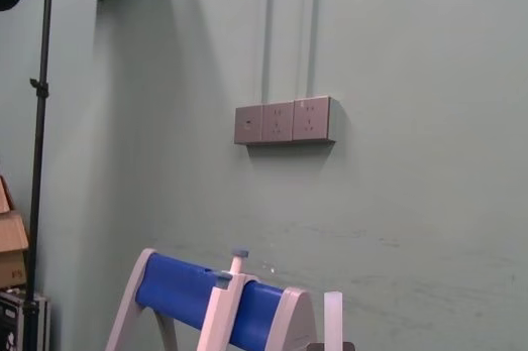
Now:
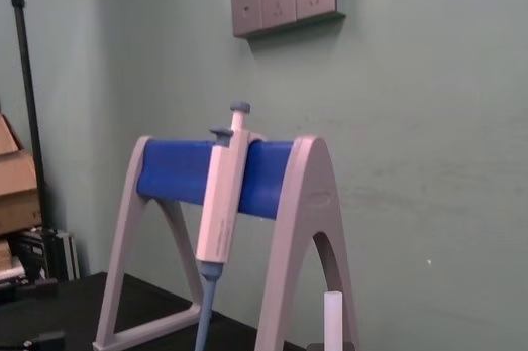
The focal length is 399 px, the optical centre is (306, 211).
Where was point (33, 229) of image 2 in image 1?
[9, 290]
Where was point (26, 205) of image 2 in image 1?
[8, 265]
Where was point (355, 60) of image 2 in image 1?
[341, 180]
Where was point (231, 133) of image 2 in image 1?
[230, 277]
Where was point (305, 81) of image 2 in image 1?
[295, 190]
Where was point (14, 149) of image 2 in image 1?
[6, 210]
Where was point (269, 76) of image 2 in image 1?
[263, 180]
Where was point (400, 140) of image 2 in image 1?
[376, 256]
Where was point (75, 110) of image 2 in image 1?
[73, 179]
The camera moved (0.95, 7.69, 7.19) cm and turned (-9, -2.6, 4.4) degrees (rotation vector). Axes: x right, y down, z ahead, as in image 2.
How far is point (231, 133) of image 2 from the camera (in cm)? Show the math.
Match in image 1: (230, 277)
Lens distortion: small
With the camera's turn undone = (230, 277) rotated by (9, 2.6, -4.4) degrees = (252, 218)
Parallax in y = 218 - 133 = 85 px
Pixels from centre = 218 - 211 = 7 px
Depth = (focal length * move down - pixels from centre * move ahead) / parallax = (399 * 7.69 - 7 * 7.19) / 85 = (3068.31 - 50.33) / 85 = 3017.98 / 85 = 35.5 cm
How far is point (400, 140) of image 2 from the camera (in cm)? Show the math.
Match in image 1: (376, 256)
Lens distortion: small
With the camera's turn undone = (376, 256) rotated by (9, 2.6, -4.4) degrees = (395, 187)
Parallax in y = 187 - 140 = 47 px
Pixels from centre = 187 - 211 = -24 px
Depth = (focal length * move down - pixels from centre * move ahead) / parallax = (399 * 7.69 - (-24) * 7.19) / 47 = (3068.31 - (-172.56)) / 47 = 3240.87 / 47 = 69.0 cm
